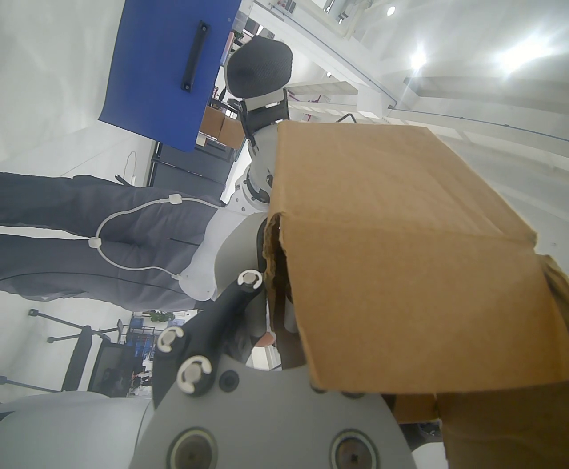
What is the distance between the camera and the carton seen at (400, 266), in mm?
about 71 millimeters
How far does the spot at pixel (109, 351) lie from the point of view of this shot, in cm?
about 177.1 centimeters
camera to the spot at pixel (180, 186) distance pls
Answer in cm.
about 398.3 centimeters
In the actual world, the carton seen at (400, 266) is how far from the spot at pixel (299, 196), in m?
about 0.044 meters
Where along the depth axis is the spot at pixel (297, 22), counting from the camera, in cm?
about 411.1 centimeters
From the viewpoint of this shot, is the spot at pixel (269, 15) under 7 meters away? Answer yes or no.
yes
